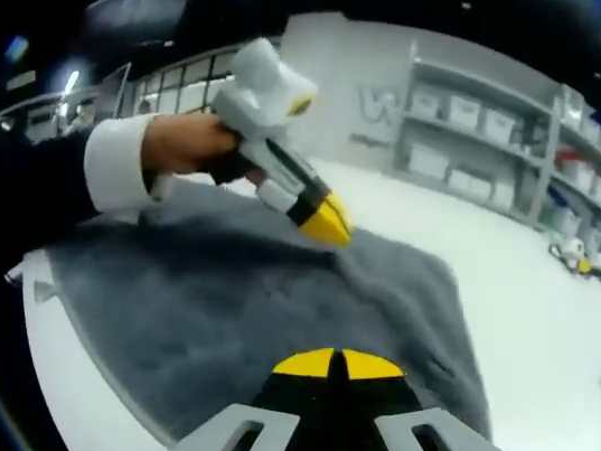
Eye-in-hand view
closer one (pixel (329, 115), pixel (488, 196)): Pixel (488, 196).
pixel (467, 372) / pixel (488, 196) distance: 2.451 m.
more distant of pixel (272, 142) / pixel (221, 223): Pixel (221, 223).
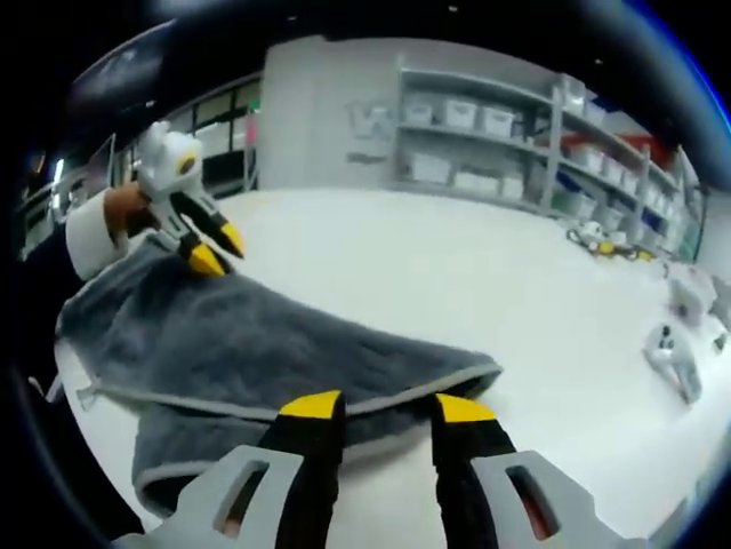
closer one (pixel (360, 295), pixel (544, 404)): Pixel (544, 404).
pixel (263, 255) / pixel (360, 295) distance: 0.185 m.
more distant of pixel (451, 150) / pixel (263, 255): Pixel (451, 150).
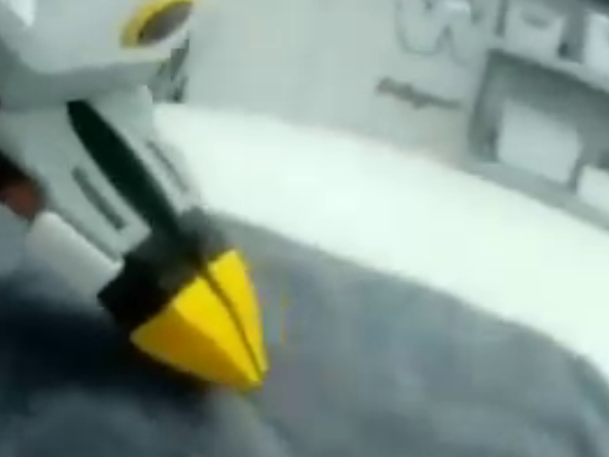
closer one (pixel (510, 81), pixel (19, 444)): Pixel (19, 444).
pixel (524, 1) / pixel (540, 54) distance: 0.695 m.
more distant of pixel (540, 54) / pixel (104, 338): Pixel (540, 54).
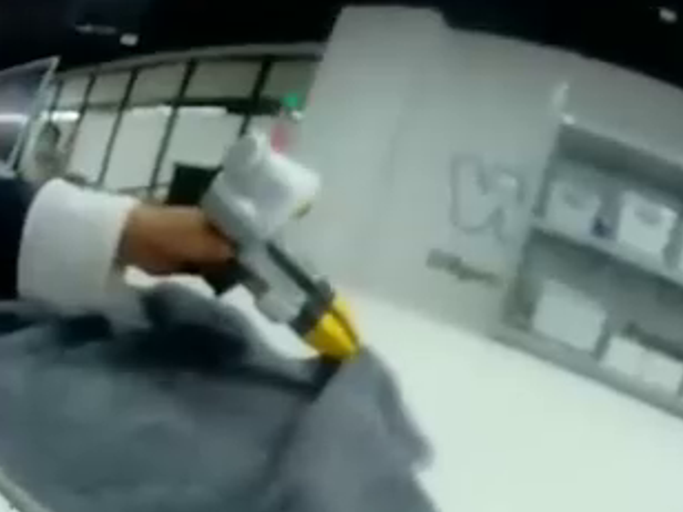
closer one (pixel (351, 247), pixel (140, 207)): Pixel (140, 207).
pixel (140, 207) / pixel (302, 131) distance: 2.890 m.
more distant of pixel (302, 391) / pixel (666, 464): Pixel (666, 464).
